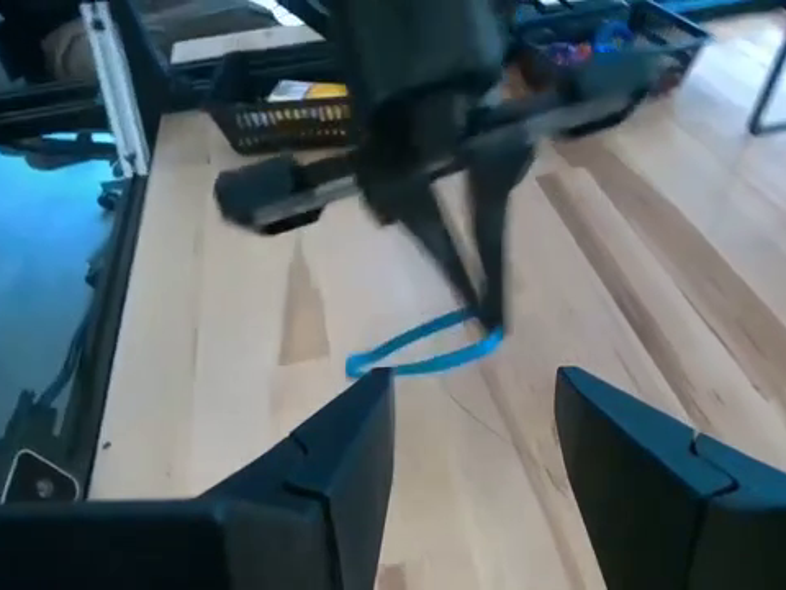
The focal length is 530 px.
### How far in front of the tool tip does the basket near x=262, y=125 sit along the gripper's axis, ignoring sideways offset?
about 0.381 m

### Report the horizontal and vertical correction that brings the gripper in line with the basket near x=262, y=125.
left: 0.160 m and up: 0.032 m

